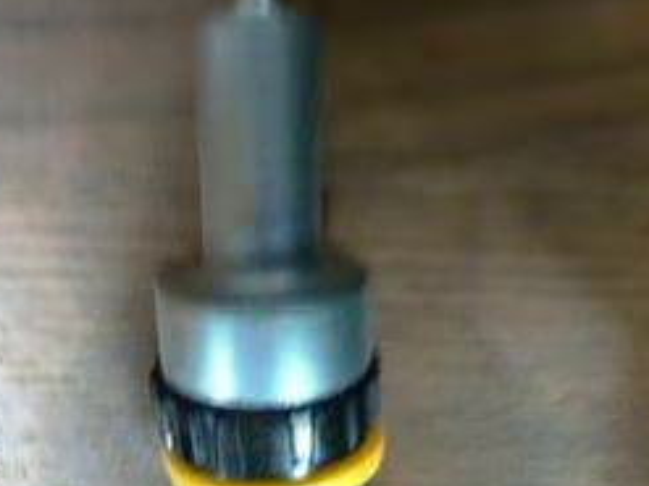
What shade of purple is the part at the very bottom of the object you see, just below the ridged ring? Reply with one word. Yellow
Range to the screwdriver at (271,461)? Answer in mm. Roughly 84 mm
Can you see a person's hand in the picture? No, there is no hand in view.
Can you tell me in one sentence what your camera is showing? I see a blurry close-up of a cylindrical metal tool, with a black ring and a yellow part at its lower end, against a brown wood-grain surface.
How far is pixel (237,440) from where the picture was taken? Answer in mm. Roughly 83 mm
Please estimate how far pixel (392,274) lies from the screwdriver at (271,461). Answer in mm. Roughly 28 mm
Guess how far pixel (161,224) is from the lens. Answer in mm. Roughly 101 mm
